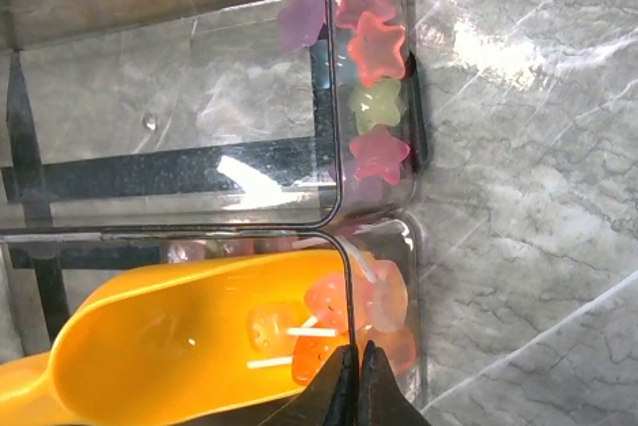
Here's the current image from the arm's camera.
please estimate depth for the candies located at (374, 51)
15.0 centimeters
